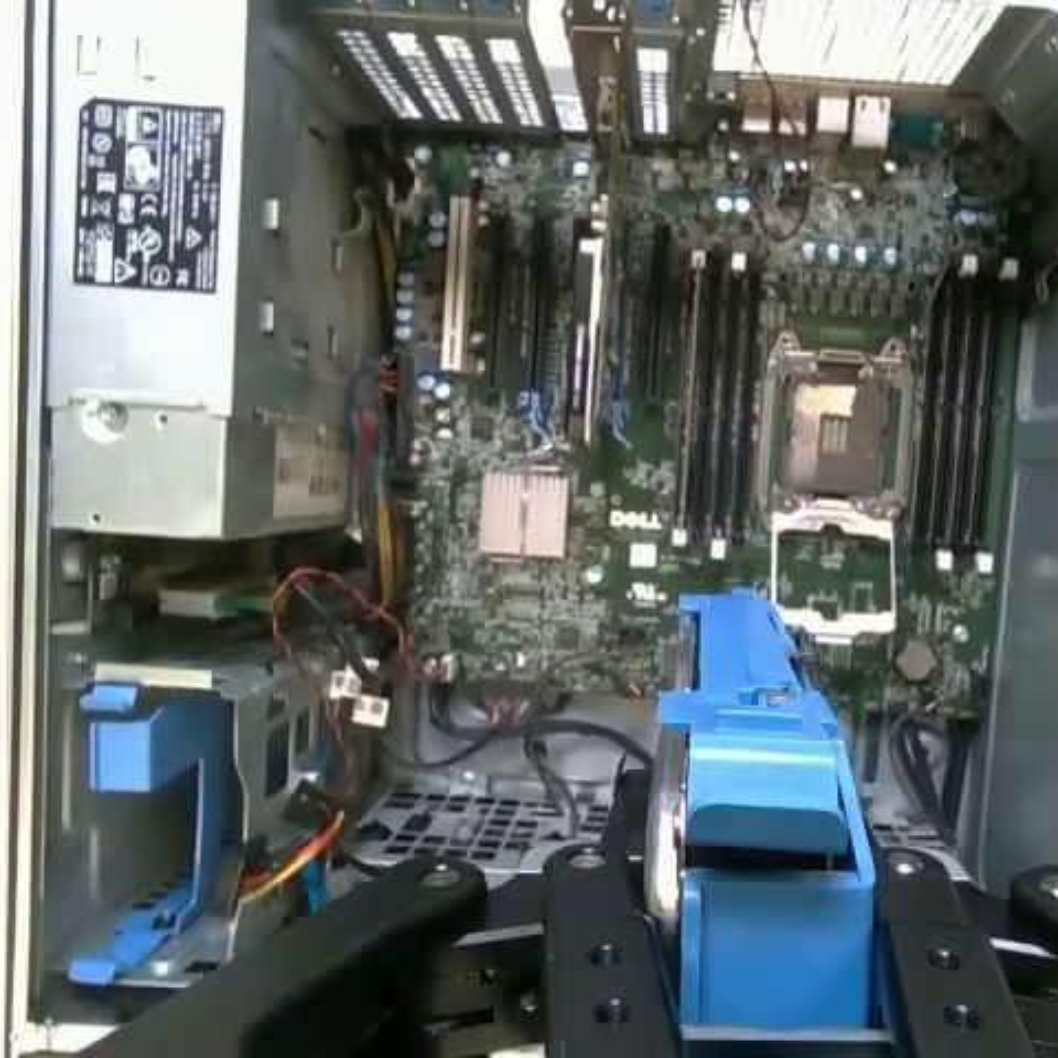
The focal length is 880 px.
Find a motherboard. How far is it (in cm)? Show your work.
Location: (717, 364)
Endpoints: (418, 383), (1008, 421)
Span in the image = sqrt((1008 - 418)^2 + (421 - 383)^2) = 591 px
Real span ≈ 30.8 cm
Depth = focal length * real span / span in the image = 880 * 30.8 / 591 = 45.9 cm
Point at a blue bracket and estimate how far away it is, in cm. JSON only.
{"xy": [148, 750], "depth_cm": 32.8}
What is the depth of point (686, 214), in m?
0.450
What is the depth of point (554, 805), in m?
0.471
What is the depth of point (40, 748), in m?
0.322
